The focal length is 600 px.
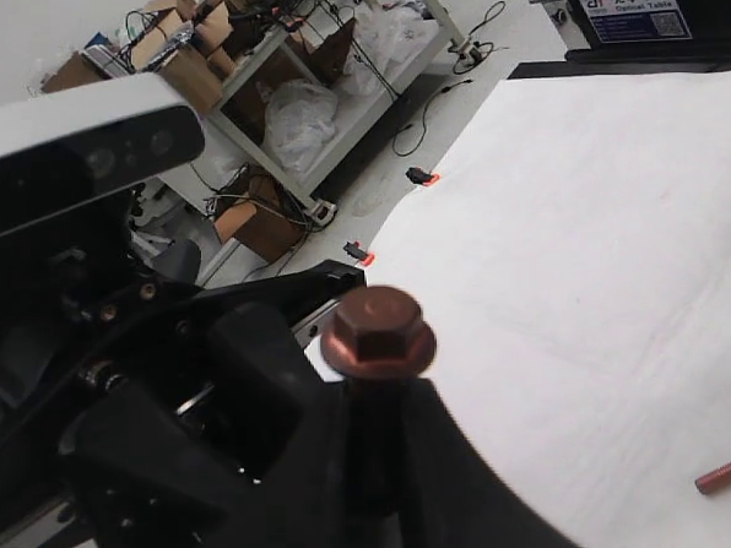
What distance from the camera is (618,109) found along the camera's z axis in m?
0.586

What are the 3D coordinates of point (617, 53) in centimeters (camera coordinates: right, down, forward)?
(29.4, -25.8, 70.2)

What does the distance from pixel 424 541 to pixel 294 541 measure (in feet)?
0.051

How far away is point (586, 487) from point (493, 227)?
27.6cm

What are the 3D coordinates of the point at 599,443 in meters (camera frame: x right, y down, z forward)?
(0.150, 0.108, 0.397)

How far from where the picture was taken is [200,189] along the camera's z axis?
9.619 ft

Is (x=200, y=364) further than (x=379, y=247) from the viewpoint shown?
No

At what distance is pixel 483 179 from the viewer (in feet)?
2.157

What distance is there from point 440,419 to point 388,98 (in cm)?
250.5

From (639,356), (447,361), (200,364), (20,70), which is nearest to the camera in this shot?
(200,364)

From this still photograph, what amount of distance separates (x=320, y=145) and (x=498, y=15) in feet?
3.206

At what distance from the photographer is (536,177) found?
60.1cm

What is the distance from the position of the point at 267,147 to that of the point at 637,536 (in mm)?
2409

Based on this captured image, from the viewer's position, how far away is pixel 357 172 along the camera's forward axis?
2645 mm

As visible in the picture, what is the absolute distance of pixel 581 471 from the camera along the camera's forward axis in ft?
1.294

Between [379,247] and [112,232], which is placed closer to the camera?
[112,232]

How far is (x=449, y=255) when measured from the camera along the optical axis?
619 mm

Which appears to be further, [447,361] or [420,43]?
[420,43]

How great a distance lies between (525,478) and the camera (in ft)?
1.373

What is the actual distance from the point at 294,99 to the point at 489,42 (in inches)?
34.16

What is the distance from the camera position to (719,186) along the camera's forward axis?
44.8 centimetres

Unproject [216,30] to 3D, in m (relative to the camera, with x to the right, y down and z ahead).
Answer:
(-0.560, -0.917, 2.258)

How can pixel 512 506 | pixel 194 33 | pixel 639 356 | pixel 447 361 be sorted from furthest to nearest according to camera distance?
pixel 194 33 → pixel 447 361 → pixel 639 356 → pixel 512 506
